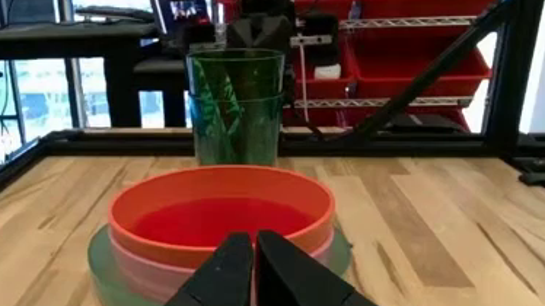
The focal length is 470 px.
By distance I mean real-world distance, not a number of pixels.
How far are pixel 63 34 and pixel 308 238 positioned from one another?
99.1 centimetres

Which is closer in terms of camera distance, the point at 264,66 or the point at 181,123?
the point at 264,66

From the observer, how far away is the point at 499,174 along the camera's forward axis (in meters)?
0.697

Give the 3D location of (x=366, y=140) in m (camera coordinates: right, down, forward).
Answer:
(0.145, -0.019, 0.782)

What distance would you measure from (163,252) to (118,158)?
0.547 metres

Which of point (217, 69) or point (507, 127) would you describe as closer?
point (217, 69)

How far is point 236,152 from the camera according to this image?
0.461 meters

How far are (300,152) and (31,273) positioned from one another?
47.1 cm

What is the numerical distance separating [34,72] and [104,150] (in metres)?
2.885

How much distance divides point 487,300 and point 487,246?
0.102 m

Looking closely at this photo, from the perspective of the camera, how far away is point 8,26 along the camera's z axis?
1155 millimetres

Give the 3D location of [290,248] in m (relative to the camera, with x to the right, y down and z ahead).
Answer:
(0.003, 0.019, 0.093)

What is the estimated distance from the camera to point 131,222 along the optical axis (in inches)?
12.32

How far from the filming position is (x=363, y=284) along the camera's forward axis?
414mm

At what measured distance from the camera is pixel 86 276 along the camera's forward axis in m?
0.402

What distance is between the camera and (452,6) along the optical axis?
2197mm

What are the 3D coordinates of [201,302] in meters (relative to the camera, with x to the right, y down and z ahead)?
(-0.011, 0.022, 0.068)

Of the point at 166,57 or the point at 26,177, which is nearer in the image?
the point at 26,177

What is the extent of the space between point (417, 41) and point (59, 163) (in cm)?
195.0

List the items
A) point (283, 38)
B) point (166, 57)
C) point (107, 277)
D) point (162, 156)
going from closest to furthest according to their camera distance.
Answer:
point (107, 277), point (283, 38), point (162, 156), point (166, 57)

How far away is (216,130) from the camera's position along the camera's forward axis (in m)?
0.453

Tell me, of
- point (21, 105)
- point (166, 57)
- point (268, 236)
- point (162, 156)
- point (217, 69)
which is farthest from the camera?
point (21, 105)

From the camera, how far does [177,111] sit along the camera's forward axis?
1140 mm
